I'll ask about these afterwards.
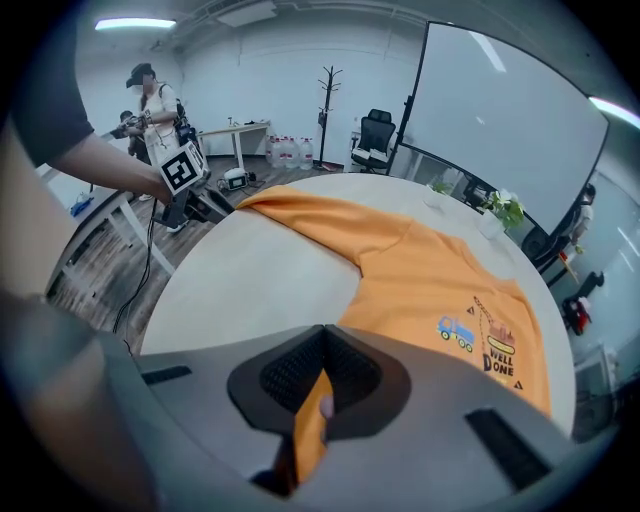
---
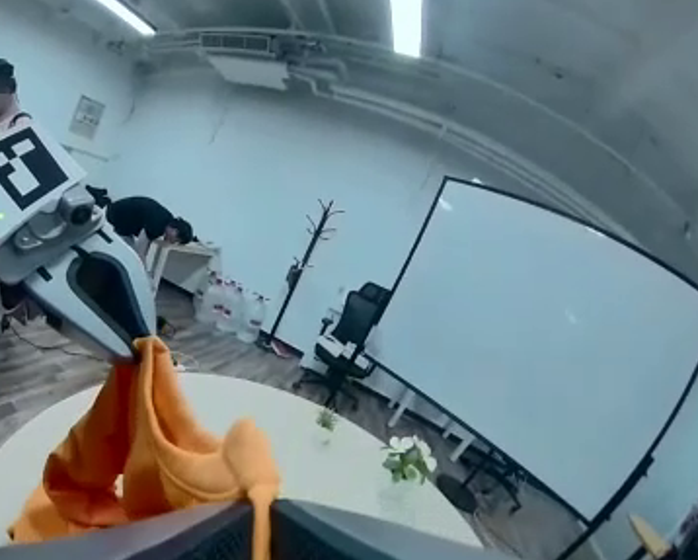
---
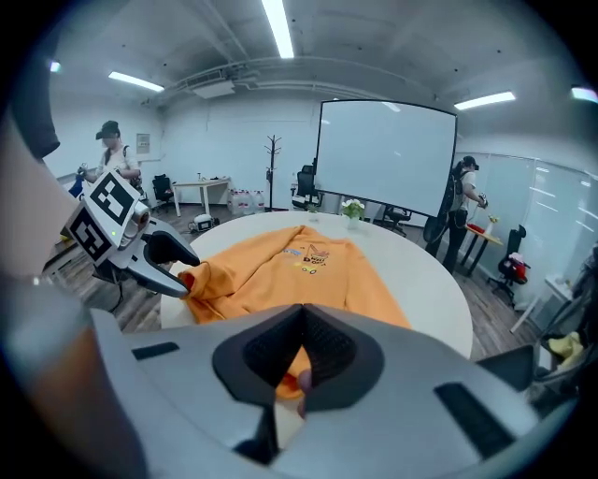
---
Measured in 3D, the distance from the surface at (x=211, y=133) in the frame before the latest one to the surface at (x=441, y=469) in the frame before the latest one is 467.0 cm.
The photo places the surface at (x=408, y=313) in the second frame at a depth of 132.0 cm.
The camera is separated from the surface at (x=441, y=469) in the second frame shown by 233.9 cm.
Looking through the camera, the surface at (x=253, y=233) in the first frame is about 21.7 cm away.
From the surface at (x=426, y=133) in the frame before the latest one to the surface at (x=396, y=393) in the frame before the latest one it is 288.3 cm.
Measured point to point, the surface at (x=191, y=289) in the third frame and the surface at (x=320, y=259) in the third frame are 32.4 cm apart.
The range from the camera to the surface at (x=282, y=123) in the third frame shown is 262.2 cm.
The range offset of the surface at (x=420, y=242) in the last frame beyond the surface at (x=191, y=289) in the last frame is 237.5 cm.
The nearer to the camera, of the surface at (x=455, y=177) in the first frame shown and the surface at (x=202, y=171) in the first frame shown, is the surface at (x=202, y=171) in the first frame shown.
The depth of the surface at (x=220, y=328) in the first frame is 12.2 cm.
